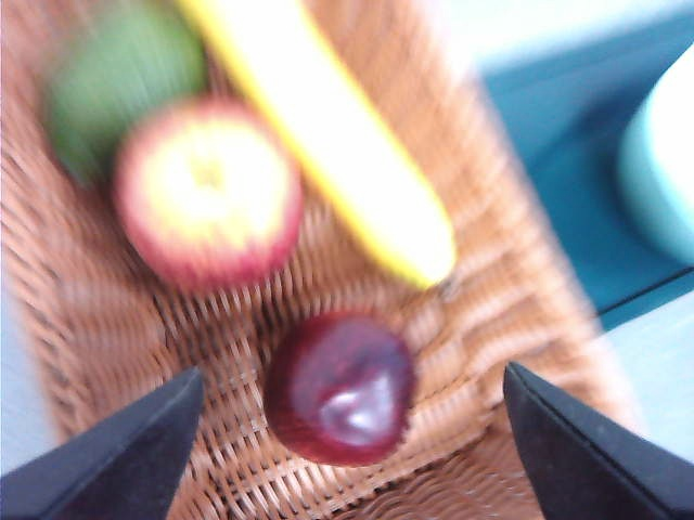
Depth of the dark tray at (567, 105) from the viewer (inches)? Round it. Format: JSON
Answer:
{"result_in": 12}
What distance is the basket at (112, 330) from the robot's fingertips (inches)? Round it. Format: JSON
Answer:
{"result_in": 5}
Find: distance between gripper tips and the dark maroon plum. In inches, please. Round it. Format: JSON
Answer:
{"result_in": 2}
